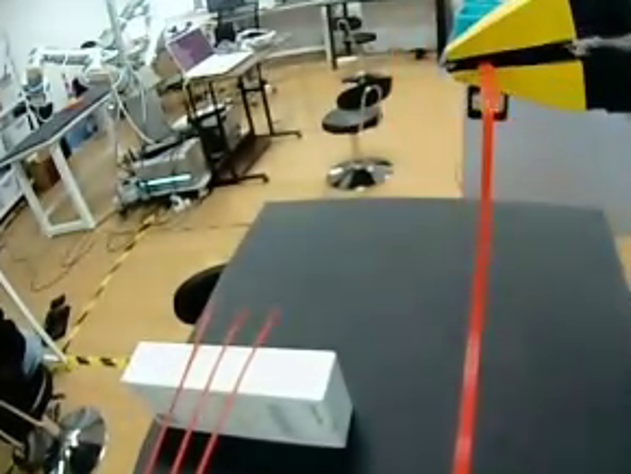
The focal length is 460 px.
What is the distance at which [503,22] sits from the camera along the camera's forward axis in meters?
0.139

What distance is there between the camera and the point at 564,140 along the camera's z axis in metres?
1.615

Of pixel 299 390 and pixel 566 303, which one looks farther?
pixel 566 303

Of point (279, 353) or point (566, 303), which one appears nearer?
point (279, 353)

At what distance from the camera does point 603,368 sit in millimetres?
498

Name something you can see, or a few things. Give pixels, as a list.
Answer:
- red tape [473, 322]

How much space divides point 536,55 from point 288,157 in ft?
9.653

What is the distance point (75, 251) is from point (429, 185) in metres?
2.298

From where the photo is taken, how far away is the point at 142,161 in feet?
9.094

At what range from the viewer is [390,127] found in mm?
3164

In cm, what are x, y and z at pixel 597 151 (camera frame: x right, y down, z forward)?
(107.3, -40.5, 158.6)

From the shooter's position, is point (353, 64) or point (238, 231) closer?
point (238, 231)

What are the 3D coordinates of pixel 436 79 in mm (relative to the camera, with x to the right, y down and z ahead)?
(973, -1461, 3921)

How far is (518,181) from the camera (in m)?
1.784

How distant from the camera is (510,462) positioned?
1.425 feet

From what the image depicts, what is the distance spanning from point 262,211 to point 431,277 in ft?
1.352

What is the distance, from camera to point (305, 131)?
3347mm

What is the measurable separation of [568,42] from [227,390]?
0.454 meters
